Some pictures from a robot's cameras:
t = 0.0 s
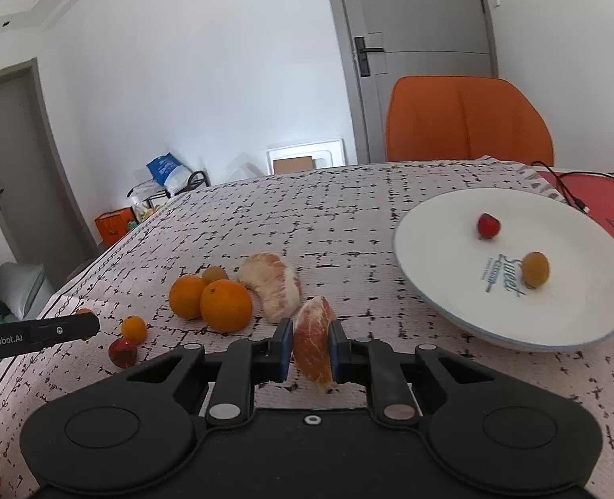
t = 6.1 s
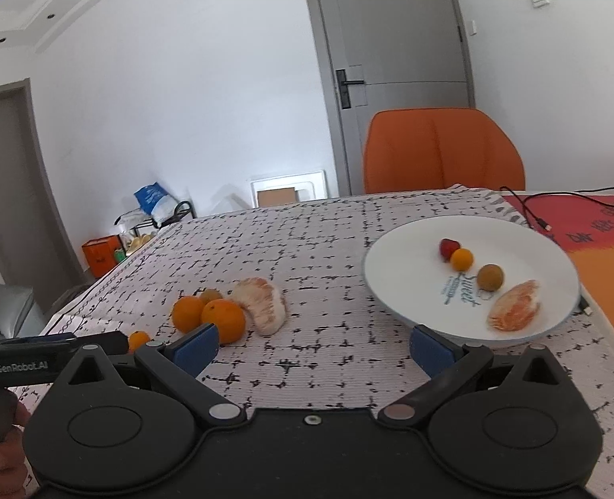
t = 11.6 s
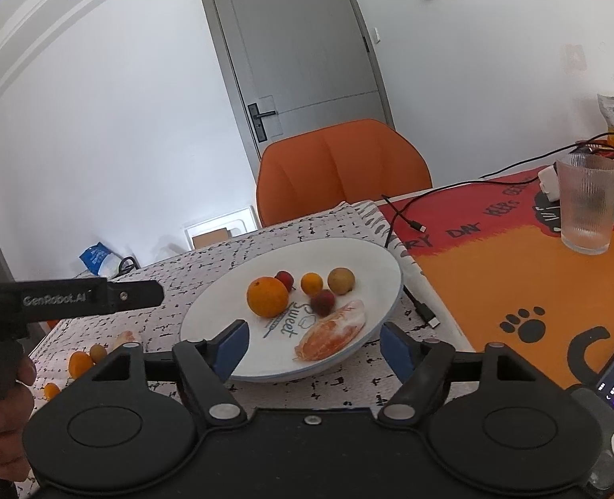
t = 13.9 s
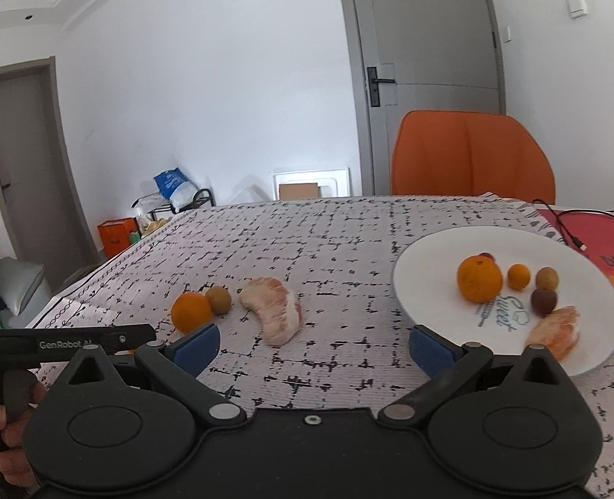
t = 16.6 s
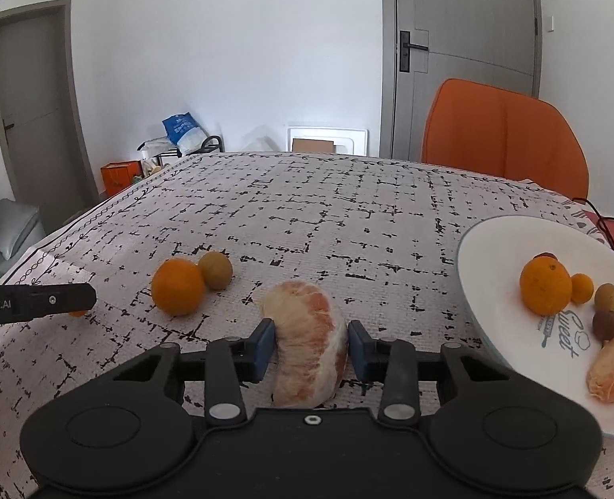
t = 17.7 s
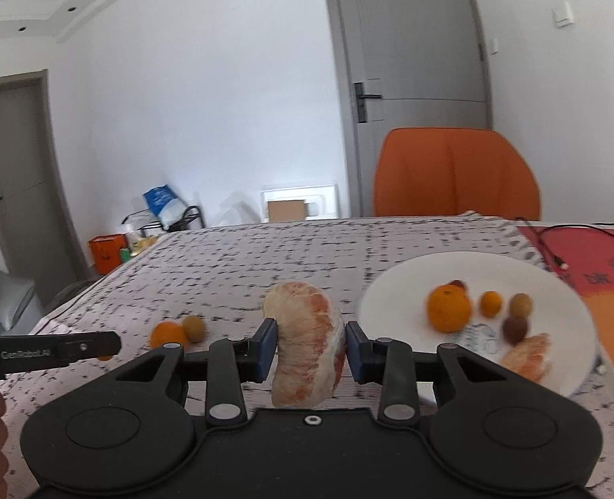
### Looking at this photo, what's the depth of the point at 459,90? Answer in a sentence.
The point at 459,90 sits about 133.2 cm away.

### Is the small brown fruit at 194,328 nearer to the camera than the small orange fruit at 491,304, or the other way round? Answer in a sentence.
The small orange fruit is closest.

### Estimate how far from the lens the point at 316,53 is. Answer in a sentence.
That's 141.6 cm.

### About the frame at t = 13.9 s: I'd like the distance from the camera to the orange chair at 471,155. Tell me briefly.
68.2 cm or so.

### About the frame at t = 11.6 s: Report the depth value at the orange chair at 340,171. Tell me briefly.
Maybe 82.0 cm.

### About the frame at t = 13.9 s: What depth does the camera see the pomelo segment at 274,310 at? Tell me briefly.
Looks like 24.4 cm.

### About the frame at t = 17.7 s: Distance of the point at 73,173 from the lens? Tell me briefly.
203.1 cm or so.

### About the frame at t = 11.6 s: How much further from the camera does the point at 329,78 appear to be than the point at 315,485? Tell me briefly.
147.6 cm, approximately.

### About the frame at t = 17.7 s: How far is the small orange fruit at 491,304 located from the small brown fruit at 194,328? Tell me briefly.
Roughly 27.6 cm in a straight line.

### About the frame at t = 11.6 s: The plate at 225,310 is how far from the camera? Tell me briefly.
Approximately 29.8 cm.

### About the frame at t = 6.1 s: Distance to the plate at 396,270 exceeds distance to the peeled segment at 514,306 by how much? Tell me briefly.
9.1 cm, approximately.

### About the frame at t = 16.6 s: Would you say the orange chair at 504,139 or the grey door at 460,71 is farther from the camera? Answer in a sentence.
The grey door is further away.

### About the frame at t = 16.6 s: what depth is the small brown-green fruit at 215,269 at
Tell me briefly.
Looks like 19.7 cm.

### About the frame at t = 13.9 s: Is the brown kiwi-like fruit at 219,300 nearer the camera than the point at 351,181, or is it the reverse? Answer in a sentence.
The closer one is the brown kiwi-like fruit at 219,300.

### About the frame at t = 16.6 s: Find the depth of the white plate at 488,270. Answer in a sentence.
It's roughly 17.8 cm from the lens.

